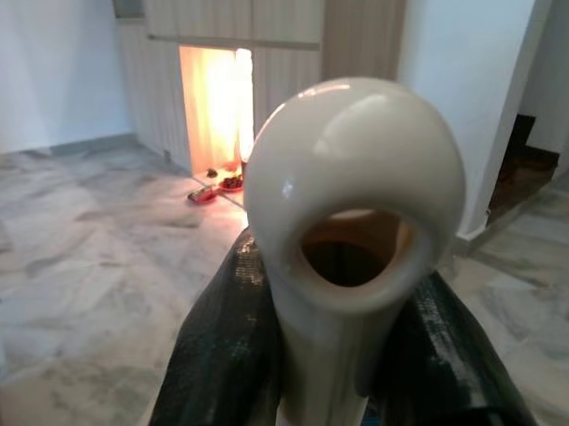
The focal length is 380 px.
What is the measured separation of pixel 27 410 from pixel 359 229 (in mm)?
1171

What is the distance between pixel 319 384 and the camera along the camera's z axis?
0.07 meters

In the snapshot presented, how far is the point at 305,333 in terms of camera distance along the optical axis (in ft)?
0.20

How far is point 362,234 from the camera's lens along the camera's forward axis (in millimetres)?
62

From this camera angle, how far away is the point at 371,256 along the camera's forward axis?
0.06 metres

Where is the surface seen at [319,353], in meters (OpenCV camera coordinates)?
(0.006, 0.024, 0.064)

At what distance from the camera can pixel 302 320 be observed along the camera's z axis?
0.196 ft

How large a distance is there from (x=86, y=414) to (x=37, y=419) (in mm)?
106

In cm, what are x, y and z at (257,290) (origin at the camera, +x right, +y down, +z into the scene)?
(-0.5, 1.4, 6.7)

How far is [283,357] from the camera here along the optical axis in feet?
0.23

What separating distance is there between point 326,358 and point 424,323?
0.02m

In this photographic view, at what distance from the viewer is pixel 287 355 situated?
0.224 feet

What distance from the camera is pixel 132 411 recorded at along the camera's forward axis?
0.93 meters

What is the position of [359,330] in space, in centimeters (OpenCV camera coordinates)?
(1.2, 1.8, 5.9)

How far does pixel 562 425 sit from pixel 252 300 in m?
1.18

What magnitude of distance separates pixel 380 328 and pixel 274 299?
0.058 ft

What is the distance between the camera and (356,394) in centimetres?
7.5
